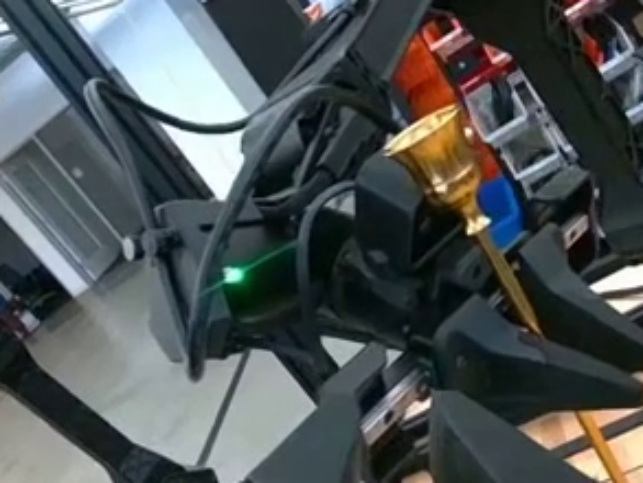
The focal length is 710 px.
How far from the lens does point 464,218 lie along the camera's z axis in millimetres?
309

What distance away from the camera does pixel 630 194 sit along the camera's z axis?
0.606 m

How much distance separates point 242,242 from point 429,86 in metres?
2.275

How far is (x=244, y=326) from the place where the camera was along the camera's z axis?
0.335m

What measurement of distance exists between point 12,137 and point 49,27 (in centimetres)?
501.0

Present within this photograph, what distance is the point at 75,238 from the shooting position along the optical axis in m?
5.380

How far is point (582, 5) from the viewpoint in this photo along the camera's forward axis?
6.683 ft

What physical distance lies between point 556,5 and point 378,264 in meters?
0.346

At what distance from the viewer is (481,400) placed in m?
0.299

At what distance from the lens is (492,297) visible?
318 mm

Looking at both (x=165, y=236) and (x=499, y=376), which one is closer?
(x=499, y=376)

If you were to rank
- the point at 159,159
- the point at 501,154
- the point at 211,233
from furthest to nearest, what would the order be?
the point at 501,154, the point at 159,159, the point at 211,233

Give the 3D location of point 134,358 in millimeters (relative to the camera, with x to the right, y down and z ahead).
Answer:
(-1300, 825, 4896)

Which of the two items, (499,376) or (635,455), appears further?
(635,455)

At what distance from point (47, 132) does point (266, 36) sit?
191.5 centimetres

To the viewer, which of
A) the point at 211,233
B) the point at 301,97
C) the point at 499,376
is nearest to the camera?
the point at 499,376

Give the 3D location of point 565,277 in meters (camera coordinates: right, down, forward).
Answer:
(0.106, 0.016, 0.309)

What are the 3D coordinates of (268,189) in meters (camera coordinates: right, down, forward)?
(-0.027, -0.026, 0.372)

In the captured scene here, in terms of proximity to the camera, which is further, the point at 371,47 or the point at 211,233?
the point at 371,47

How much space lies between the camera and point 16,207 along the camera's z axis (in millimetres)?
5273

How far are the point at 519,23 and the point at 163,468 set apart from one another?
60.4 cm

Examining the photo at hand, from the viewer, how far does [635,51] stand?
6.730ft

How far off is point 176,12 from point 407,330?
5101 mm
